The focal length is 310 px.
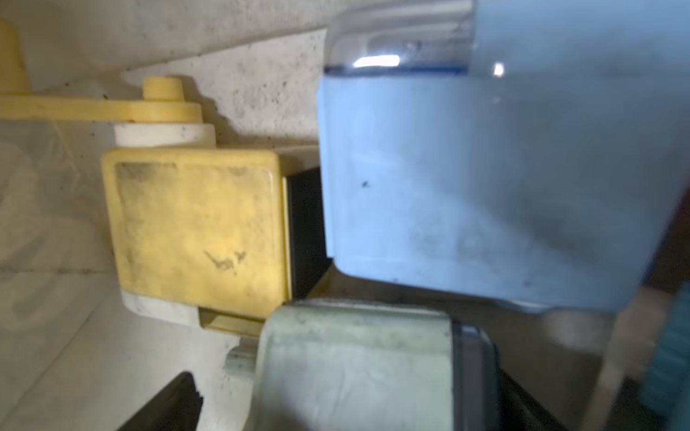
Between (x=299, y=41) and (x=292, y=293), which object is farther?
(x=299, y=41)

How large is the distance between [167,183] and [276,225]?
38 mm

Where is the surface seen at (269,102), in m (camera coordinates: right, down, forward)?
(-0.028, -0.040, 0.118)

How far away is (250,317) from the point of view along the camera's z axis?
0.099 metres

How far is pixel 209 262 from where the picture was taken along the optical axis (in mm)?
95

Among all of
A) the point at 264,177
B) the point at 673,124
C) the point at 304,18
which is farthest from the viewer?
the point at 304,18

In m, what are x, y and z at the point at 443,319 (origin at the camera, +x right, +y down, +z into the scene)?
(0.023, 0.023, 0.074)

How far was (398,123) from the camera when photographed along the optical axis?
0.217 feet

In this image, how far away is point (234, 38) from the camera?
0.380 ft

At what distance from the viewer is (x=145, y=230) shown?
10.1 cm

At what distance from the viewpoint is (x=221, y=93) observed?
12.2 centimetres

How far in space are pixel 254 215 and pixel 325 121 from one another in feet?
0.113

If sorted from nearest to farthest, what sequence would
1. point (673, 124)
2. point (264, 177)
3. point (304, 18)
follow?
1. point (673, 124)
2. point (264, 177)
3. point (304, 18)

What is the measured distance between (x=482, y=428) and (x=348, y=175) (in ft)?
0.195

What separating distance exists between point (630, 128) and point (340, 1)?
0.087 meters

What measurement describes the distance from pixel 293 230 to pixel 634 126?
79 mm

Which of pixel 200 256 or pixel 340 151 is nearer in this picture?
pixel 340 151

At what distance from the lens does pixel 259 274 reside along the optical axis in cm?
9.1

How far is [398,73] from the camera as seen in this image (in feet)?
0.212

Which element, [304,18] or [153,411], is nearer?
[153,411]

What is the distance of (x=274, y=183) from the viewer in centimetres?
8.6

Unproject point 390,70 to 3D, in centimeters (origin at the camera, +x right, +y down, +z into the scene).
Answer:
(0.9, -2.8, 6.5)

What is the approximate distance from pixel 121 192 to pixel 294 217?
5.9 centimetres
